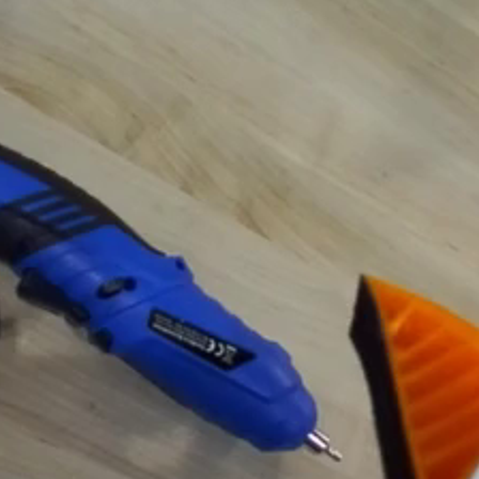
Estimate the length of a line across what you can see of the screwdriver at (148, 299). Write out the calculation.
Actual size ≈ 5.1 cm
Edges: (112, 351), (179, 257)
Apparent size = √((179 − 112)² + (351 − 257)²) = 115 px
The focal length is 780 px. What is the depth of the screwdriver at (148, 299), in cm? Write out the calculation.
Distance from the camera = focal length × actual size / apparent size = 780 × 5.1 / 115 = 34.6 cm
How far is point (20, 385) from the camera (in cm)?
36.1
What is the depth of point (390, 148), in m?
0.442
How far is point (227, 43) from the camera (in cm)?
42.4
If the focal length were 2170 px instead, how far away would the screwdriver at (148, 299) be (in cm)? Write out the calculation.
Distance from the camera = focal length × actual size / apparent size = 2170 × 5.1 / 115 = 96.2 cm
